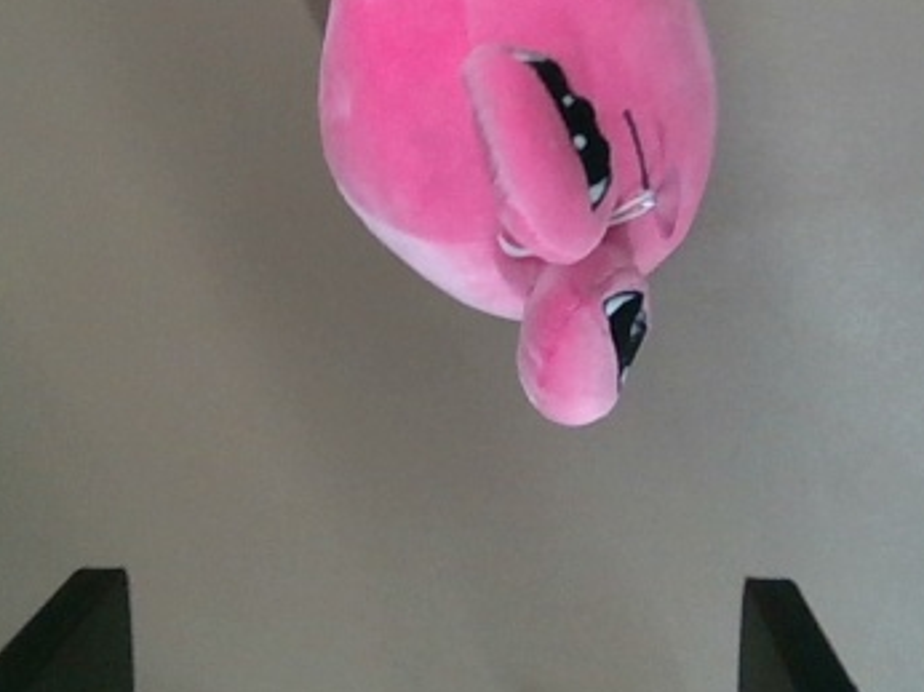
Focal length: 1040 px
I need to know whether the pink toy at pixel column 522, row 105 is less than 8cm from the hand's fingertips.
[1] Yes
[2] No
[2]

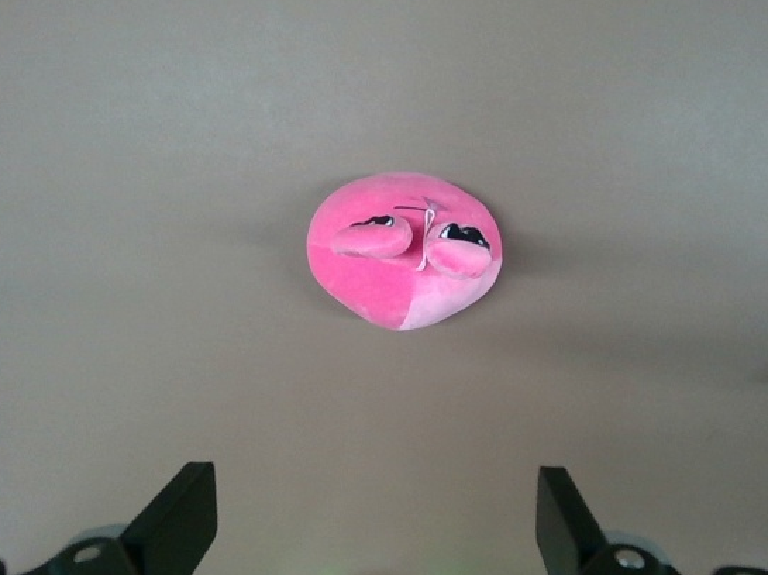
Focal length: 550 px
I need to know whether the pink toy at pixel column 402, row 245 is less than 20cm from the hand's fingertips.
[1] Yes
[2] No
[2]

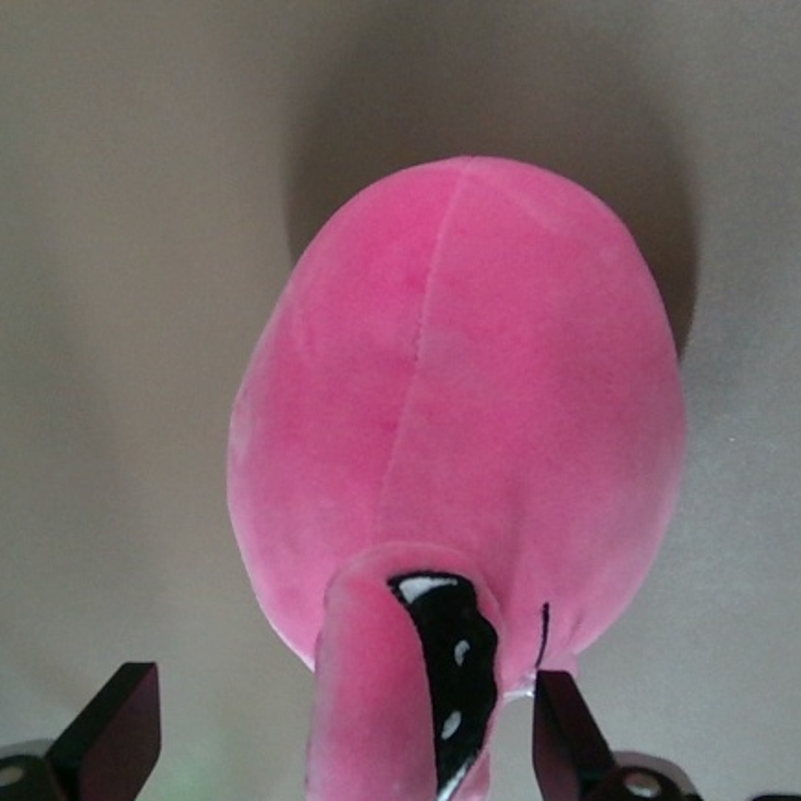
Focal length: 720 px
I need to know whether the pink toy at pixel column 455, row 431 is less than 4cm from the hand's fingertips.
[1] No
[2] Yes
[1]

